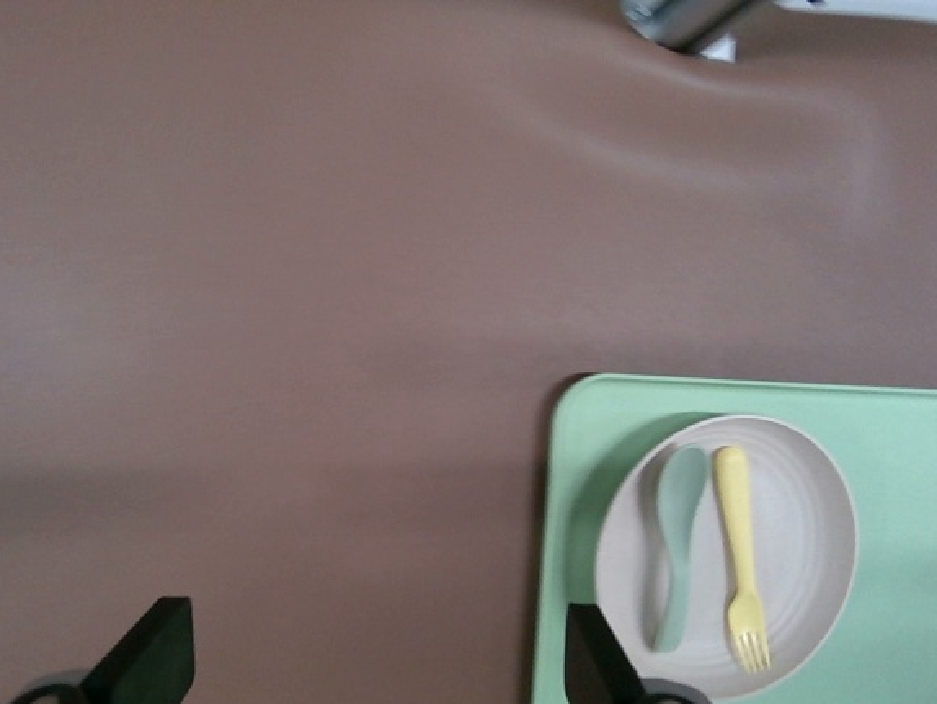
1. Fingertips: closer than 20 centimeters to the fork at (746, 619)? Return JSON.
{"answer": false}
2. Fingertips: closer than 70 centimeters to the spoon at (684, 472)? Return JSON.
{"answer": true}
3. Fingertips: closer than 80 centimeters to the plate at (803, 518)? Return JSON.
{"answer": true}
